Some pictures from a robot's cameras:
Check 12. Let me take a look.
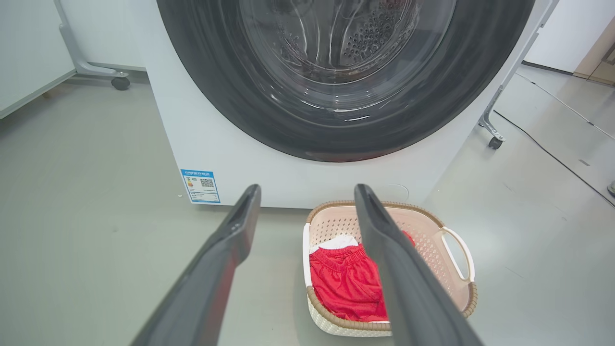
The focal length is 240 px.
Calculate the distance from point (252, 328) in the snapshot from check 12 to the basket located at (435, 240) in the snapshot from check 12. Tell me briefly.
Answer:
About 41.1 centimetres, straight-line.
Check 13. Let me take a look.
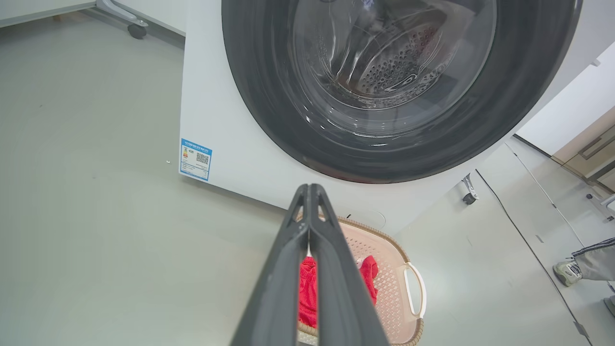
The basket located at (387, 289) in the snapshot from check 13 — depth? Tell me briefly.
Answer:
About 54.7 centimetres from the camera.
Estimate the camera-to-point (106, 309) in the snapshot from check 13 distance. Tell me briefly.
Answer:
Point (106, 309) in the snapshot from check 13 sits about 38.2 centimetres away.
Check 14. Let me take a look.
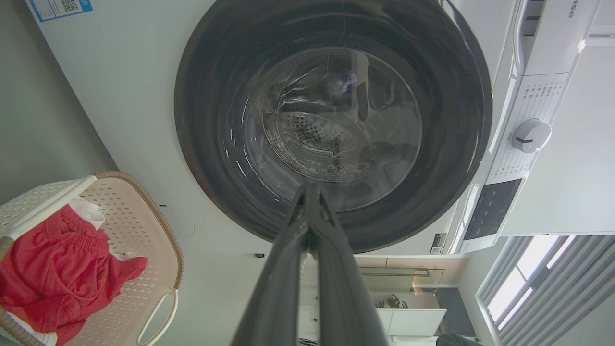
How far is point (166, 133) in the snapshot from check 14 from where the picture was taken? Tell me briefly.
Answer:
It's 39.4 centimetres away.
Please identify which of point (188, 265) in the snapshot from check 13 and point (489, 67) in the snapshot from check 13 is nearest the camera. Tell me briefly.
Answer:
It looks like point (489, 67) in the snapshot from check 13 is nearer.
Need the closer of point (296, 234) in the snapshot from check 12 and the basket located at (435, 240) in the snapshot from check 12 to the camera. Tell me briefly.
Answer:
The basket located at (435, 240) in the snapshot from check 12 is closer to the camera.
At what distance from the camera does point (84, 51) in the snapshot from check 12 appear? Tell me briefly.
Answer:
About 93.0 centimetres.
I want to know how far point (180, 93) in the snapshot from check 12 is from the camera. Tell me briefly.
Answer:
It's roughly 38.5 centimetres from the lens.
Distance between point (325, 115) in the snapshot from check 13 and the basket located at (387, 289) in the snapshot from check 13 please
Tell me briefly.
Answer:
Looks like 42.1 centimetres.
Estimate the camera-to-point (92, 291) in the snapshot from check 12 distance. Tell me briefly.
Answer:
Estimated at 44.3 centimetres.
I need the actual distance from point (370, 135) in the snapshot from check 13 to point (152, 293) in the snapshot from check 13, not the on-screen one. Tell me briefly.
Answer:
Roughly 49.9 centimetres in a straight line.
